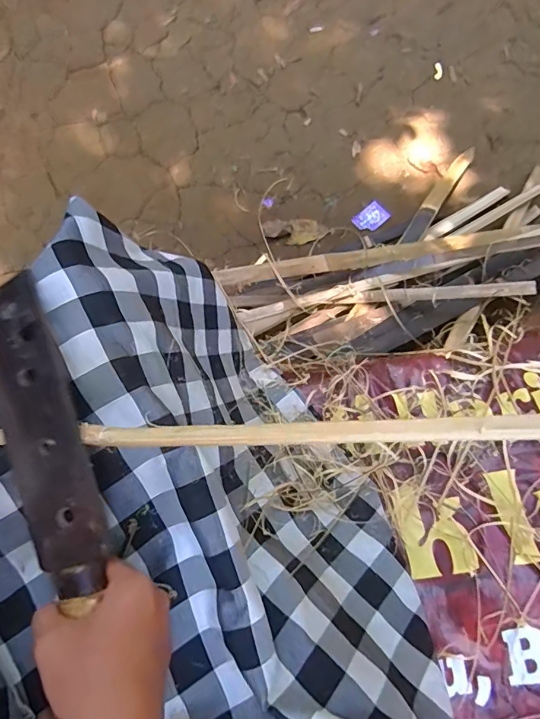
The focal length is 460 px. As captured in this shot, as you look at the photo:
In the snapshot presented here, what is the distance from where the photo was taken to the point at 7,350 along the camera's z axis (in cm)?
34.4

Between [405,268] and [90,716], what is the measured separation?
82.4 centimetres

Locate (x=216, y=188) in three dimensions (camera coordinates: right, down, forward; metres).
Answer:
(-0.136, -0.434, 1.156)

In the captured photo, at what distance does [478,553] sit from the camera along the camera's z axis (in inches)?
20.40

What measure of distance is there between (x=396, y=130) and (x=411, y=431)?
1129 mm

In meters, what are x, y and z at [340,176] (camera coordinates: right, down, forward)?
(0.176, -0.458, 1.138)

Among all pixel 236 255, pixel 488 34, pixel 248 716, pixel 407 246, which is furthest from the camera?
pixel 488 34

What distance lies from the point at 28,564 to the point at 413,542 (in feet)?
1.275

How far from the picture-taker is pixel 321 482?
502 millimetres

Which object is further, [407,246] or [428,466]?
[407,246]

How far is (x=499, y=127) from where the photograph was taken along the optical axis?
114.5cm

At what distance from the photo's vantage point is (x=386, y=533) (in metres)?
0.502

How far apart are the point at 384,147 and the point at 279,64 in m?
0.364

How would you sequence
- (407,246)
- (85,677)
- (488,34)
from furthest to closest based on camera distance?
(488,34) > (407,246) > (85,677)

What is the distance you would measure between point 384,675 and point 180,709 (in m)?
0.164

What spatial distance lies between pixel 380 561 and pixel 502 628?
0.553 ft

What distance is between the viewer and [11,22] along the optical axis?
127.3 cm

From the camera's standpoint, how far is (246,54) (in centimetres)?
120.3

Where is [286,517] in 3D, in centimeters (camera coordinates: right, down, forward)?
(1.7, 16.3, 47.4)

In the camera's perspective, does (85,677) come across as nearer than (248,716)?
Yes

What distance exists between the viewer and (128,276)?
408mm

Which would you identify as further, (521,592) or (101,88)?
(101,88)

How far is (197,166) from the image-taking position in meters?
1.169
